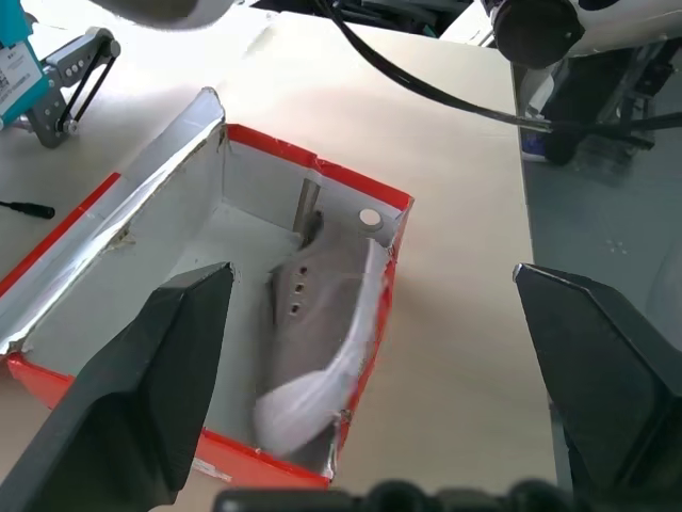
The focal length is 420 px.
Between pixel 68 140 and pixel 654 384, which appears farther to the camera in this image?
pixel 68 140

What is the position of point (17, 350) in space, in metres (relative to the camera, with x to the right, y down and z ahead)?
(-0.135, 0.039, 0.173)

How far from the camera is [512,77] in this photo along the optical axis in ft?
1.989

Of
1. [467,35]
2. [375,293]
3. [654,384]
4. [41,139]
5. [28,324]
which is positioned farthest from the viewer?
[467,35]

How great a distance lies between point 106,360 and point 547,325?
0.084 m

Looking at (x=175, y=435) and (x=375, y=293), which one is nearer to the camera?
(x=175, y=435)

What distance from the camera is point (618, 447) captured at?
0.221 feet

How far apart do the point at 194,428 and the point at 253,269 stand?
0.814 feet

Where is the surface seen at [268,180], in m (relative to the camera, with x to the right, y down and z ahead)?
(-0.055, -0.058, 0.318)

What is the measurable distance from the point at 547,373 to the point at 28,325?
0.656ft

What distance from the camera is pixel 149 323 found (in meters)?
0.069

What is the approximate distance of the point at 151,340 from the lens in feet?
0.216

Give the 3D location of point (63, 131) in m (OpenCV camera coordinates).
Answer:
(-0.267, -0.121, 0.399)

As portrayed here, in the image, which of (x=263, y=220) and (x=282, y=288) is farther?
(x=263, y=220)

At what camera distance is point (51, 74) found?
0.369 meters

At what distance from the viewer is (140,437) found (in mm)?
64

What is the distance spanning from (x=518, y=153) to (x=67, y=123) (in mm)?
467

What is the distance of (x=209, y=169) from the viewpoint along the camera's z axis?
299mm

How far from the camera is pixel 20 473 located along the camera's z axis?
0.054m

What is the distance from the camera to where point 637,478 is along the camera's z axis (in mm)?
64

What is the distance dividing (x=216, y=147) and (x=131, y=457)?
0.262 m

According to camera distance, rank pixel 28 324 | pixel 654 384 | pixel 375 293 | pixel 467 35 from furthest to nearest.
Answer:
1. pixel 467 35
2. pixel 375 293
3. pixel 28 324
4. pixel 654 384

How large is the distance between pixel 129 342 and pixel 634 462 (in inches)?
3.19
